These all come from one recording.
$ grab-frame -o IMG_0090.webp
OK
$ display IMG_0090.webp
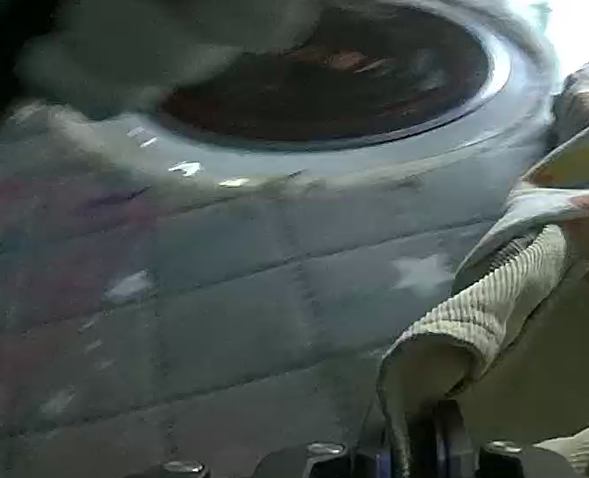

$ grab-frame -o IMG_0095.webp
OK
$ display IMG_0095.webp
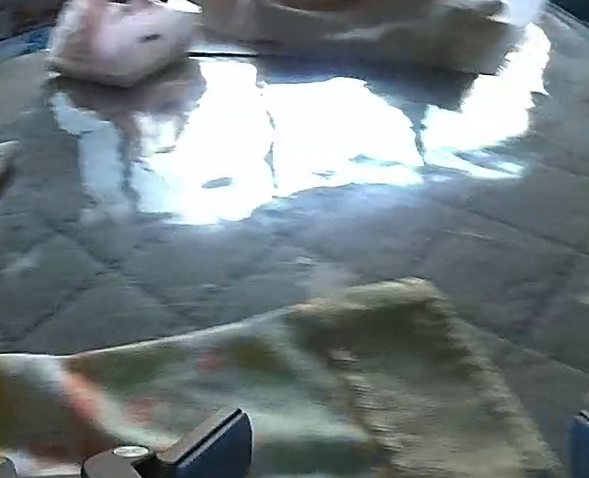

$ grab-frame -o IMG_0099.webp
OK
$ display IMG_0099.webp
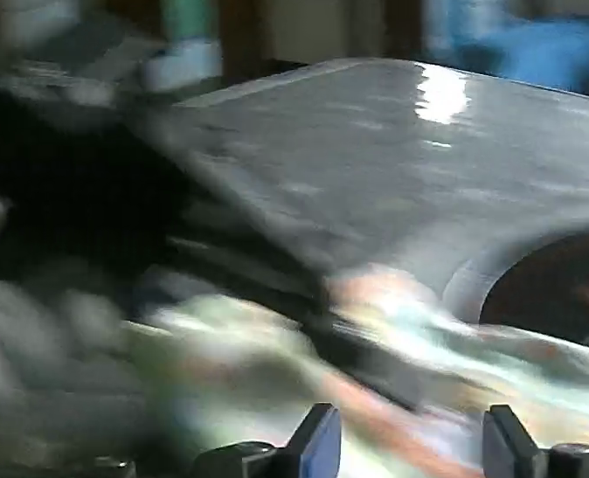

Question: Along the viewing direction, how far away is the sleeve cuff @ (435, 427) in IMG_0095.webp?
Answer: 6.7in.

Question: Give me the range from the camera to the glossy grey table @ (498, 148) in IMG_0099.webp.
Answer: 21.1in.

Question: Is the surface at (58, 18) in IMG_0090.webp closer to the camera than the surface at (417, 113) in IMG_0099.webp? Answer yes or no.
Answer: Yes.

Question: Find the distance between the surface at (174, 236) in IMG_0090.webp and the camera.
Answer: 11.0in.

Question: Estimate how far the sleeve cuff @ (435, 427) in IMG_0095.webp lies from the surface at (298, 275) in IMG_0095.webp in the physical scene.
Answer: 3.5in.

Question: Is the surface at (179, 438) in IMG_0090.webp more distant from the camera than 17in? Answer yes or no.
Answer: No.

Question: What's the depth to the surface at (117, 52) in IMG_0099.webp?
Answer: 9.3in.

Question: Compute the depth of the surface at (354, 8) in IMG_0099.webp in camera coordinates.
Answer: 109.5in.

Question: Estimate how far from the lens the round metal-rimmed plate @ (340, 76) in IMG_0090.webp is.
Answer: 15.3in.

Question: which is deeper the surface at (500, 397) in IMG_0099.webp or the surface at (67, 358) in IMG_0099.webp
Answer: The surface at (500, 397) in IMG_0099.webp.

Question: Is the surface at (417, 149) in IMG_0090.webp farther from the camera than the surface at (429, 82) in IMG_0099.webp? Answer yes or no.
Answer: No.

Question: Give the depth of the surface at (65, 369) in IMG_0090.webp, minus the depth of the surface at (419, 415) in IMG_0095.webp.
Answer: 2.0in.

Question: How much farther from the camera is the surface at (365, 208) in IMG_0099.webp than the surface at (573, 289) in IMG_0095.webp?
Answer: 9.7in.

